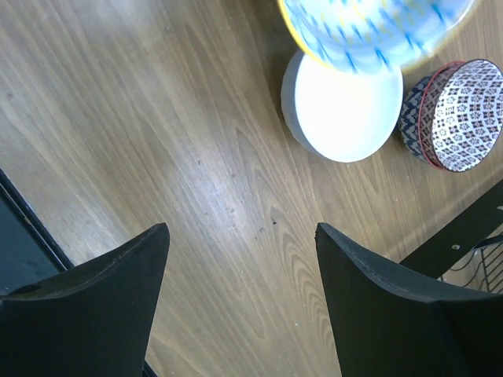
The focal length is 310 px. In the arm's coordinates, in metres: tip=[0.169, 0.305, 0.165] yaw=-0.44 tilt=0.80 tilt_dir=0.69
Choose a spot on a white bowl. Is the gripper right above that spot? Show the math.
White bowl: at (341, 114)
Where the gripper would land: (181, 187)
Gap right in the image ~ 0.146 m
Gap up in the image ~ 0.065 m
Image right, in the arm's axes = (cos(yaw), sin(yaw)) = (cos(-0.44), sin(-0.44)) = (0.905, -0.426)
Image up, in the arm's axes = (-sin(yaw), cos(yaw)) = (0.426, 0.905)
Move = gap right * image right + gap up * image up = 0.146 * (0.905, -0.426) + 0.065 * (0.426, 0.905) = (0.160, -0.003) m
Target = tip + move = (0.169, 0.305) + (0.160, -0.003) = (0.329, 0.302) m
Length of the move = sqrt(0.160**2 + (-0.003)**2) = 0.160 m
Lined up (within 0.02 m)? 0.160 >= 0.02, so no
